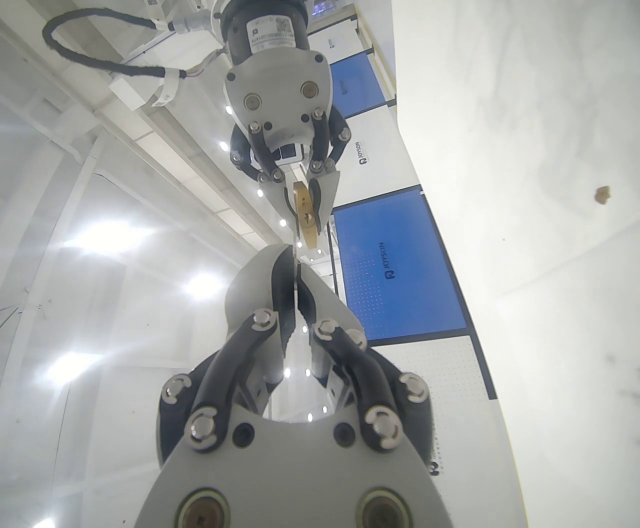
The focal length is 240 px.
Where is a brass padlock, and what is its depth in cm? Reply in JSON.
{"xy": [305, 220], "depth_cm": 16.9}
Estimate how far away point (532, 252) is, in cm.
22.7
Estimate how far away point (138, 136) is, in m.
4.11
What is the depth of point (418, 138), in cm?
52.2
